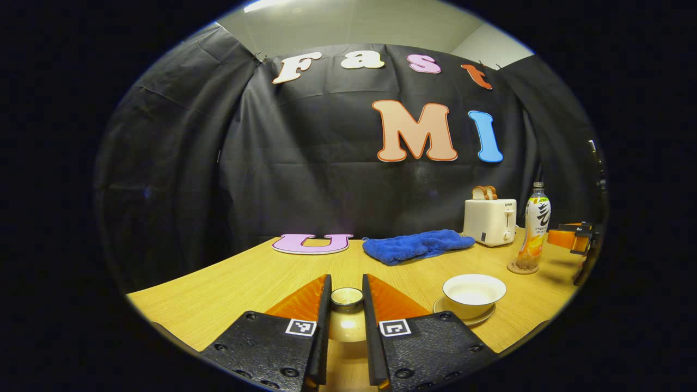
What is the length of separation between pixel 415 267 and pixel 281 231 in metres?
0.611

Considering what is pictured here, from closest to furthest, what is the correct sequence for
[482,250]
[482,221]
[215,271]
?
[215,271]
[482,250]
[482,221]

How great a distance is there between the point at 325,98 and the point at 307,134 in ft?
0.759

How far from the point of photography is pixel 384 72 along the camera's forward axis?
2.241 feet

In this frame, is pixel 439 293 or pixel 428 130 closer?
pixel 439 293

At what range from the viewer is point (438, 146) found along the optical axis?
672mm

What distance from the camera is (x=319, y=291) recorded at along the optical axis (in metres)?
0.123

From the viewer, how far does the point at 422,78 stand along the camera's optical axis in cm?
66.0

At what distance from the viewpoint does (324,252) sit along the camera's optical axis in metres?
0.507

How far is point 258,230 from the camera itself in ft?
2.387

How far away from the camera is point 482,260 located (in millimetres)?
336

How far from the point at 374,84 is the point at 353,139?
0.373 m

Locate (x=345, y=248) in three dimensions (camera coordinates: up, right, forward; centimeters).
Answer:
(-19.1, -1.4, 55.7)

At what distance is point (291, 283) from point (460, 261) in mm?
415

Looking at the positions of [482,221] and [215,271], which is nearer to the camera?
[215,271]

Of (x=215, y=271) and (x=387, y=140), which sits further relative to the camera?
(x=387, y=140)

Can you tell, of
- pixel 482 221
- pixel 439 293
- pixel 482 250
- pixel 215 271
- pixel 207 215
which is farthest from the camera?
pixel 207 215

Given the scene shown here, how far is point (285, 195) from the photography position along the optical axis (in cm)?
76.1

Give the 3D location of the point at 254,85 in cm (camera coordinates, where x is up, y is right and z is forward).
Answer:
(79.4, -58.9, 73.9)

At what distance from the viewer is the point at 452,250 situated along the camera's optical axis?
46.2 centimetres

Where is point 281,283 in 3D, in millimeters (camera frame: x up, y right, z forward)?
(-192, -135, 286)

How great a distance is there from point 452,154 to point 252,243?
1038mm

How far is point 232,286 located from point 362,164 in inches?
26.40
